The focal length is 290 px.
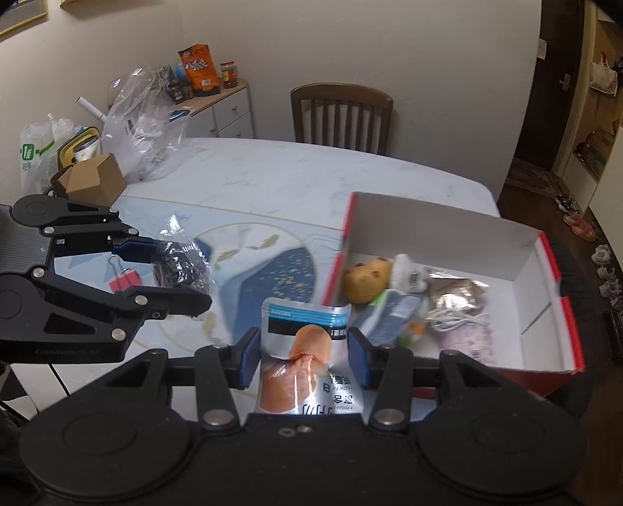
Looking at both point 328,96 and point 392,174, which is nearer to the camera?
point 392,174

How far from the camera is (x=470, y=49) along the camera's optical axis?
29.45 inches

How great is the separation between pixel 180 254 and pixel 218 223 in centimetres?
33.5

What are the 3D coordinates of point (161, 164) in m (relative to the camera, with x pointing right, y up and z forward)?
(-0.388, 0.280, 0.652)

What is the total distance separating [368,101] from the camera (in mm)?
1035

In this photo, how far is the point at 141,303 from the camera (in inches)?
5.25

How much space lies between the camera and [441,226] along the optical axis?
352 mm

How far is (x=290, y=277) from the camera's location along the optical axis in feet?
1.330

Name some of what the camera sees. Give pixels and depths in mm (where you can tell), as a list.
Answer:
- red box [561, 311]
- silver sausage packet [308, 350]: 144 mm
- wooden chair [342, 116]: 1174 mm
- cardboard box [93, 179]: 514 mm
- red binder clip [124, 282]
- yellow spotted toy [366, 280]: 329 mm

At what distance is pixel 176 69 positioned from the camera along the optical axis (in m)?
1.045

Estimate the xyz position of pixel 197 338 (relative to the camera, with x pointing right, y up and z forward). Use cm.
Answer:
(-14.3, -8.5, 34.5)

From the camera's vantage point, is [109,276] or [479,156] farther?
[479,156]

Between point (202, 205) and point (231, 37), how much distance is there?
108.6 centimetres

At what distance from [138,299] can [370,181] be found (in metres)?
0.518

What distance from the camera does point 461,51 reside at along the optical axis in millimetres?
772

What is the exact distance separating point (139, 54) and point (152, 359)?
1432 millimetres

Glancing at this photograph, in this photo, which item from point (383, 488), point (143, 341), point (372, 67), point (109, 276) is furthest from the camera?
point (372, 67)

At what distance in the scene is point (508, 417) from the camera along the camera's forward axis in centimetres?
4.9
